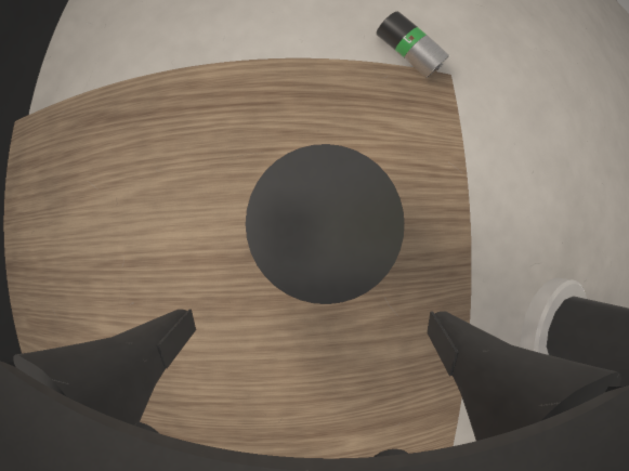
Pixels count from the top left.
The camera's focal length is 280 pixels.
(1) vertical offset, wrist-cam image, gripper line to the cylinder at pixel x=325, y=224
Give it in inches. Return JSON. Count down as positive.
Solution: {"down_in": -1.5}
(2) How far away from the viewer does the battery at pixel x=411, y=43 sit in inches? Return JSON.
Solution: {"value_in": 6.1}
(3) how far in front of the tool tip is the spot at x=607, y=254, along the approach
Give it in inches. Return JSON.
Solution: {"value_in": 4.9}
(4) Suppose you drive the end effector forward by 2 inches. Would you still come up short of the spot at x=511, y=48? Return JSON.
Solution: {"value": true}
